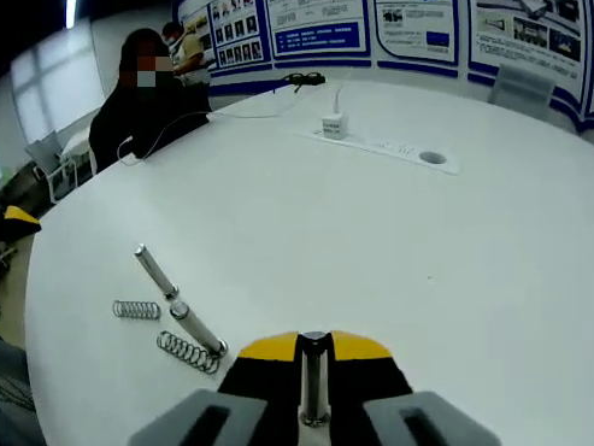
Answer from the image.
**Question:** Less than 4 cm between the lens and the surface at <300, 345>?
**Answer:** no

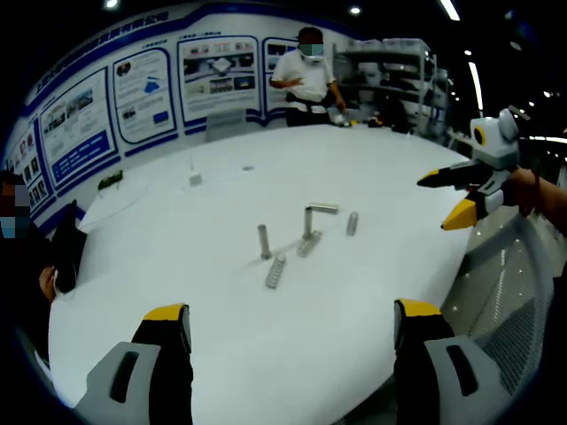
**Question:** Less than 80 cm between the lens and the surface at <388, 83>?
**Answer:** no

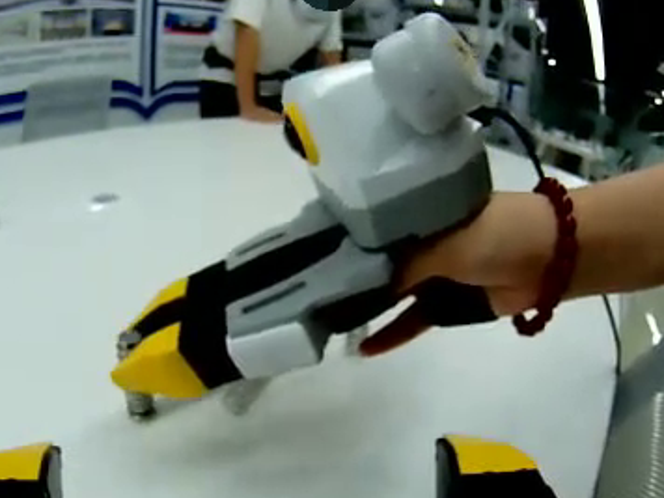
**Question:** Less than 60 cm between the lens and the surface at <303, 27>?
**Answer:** no

